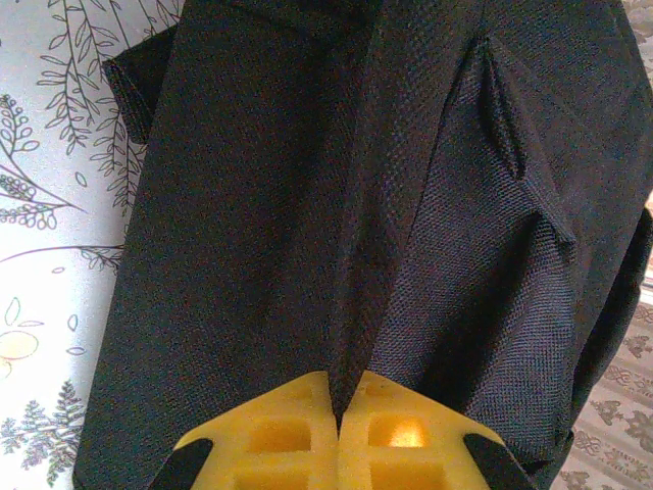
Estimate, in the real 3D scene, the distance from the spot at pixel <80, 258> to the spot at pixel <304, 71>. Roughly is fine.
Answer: 11 centimetres.
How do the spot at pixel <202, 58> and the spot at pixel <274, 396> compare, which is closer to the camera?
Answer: The spot at pixel <274, 396>.
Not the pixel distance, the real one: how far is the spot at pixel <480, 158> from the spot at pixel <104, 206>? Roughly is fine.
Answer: 14 centimetres.
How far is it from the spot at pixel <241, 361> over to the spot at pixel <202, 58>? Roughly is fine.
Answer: 10 centimetres.
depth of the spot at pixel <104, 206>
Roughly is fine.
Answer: 15 centimetres.
